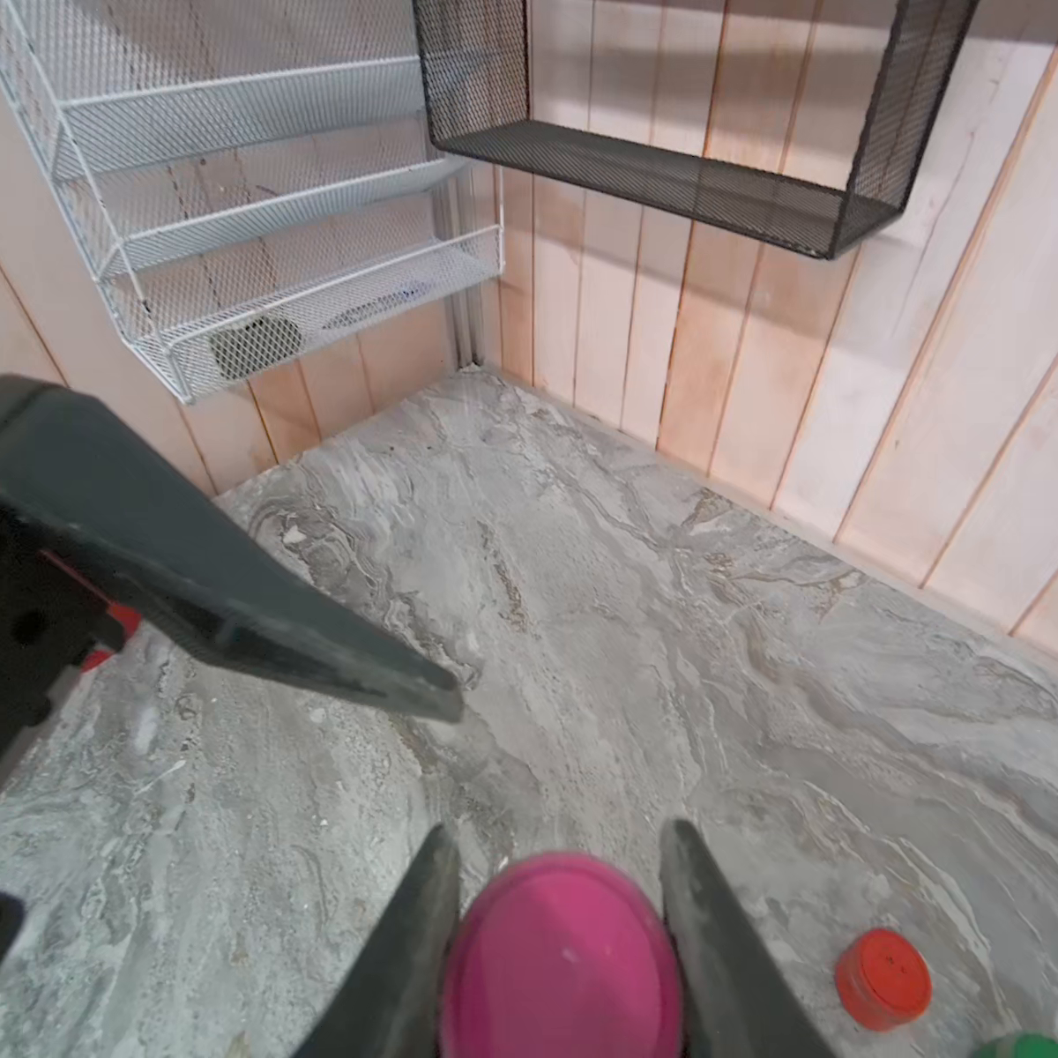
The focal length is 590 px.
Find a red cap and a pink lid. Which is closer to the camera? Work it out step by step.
Red cap: pixel (884, 986), depth ~ 27.5 cm
Pink lid: pixel (561, 982), depth ~ 7.5 cm
Compare the depths: 7.5 < 27.5
Closer to the camera: pink lid
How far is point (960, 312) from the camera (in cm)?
41.8
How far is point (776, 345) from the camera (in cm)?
51.3
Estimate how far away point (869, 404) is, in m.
0.484
